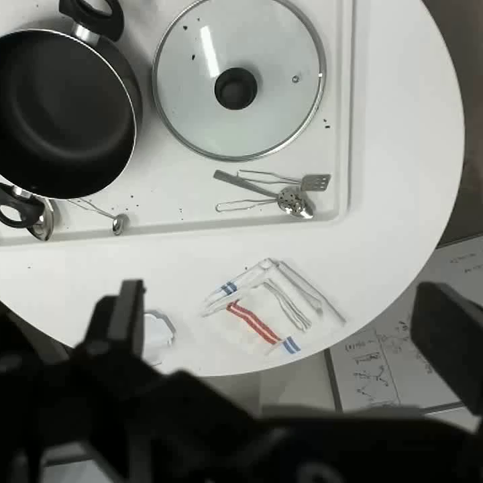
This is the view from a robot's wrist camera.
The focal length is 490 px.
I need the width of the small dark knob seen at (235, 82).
5.7 centimeters.
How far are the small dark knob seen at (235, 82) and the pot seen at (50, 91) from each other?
29.3 centimeters.
